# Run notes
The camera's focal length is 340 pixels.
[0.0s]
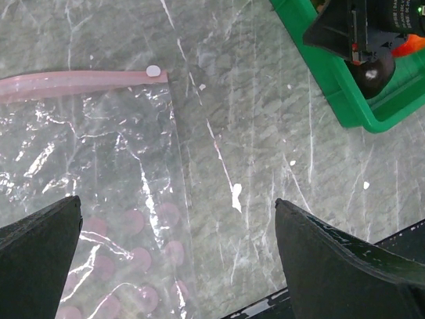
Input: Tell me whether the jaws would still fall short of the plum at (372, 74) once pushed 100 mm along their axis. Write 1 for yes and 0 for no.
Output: 1
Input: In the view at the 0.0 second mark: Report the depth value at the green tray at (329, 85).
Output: The scene depth at the green tray at (329, 85) is 409 mm.
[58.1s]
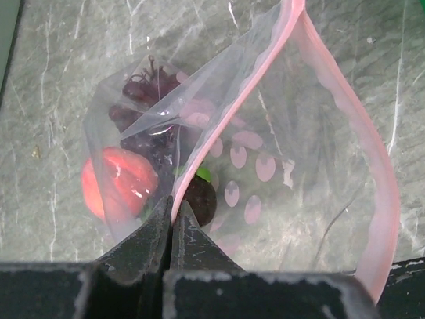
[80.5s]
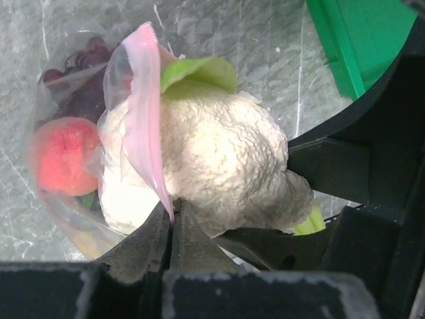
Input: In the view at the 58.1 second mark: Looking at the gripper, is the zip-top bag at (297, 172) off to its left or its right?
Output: The side of the gripper that the zip-top bag at (297, 172) is on is the right.
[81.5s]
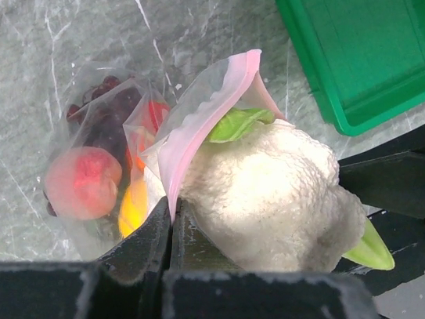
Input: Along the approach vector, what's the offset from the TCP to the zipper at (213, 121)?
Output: Depth-wise, along the approach, the zipper at (213, 121) lies in front of the fingers by 20 mm.
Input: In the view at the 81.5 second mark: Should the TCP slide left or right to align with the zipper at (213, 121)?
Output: The zipper at (213, 121) is positioned to the gripper's right.
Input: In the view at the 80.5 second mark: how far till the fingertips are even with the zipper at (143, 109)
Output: Moving straight along its axis, the tool tip reaches the level of the zipper at (143, 109) after 22 mm.
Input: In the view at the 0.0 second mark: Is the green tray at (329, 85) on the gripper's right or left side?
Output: In the photo, the green tray at (329, 85) is found to the right of the gripper.
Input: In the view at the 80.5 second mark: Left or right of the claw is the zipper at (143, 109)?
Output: Relative to my fingers, the zipper at (143, 109) is on my left.
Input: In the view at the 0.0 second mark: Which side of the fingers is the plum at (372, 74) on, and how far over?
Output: I need to move sideways to line up with the plum at (372, 74), and the move is 213 mm right.
